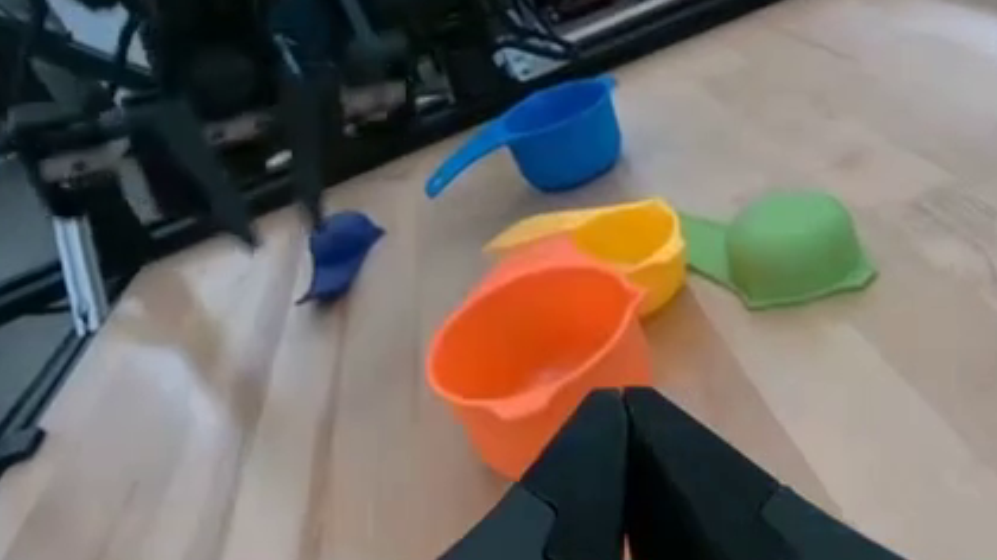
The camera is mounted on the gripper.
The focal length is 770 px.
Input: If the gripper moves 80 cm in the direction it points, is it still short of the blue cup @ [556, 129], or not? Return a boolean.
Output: false
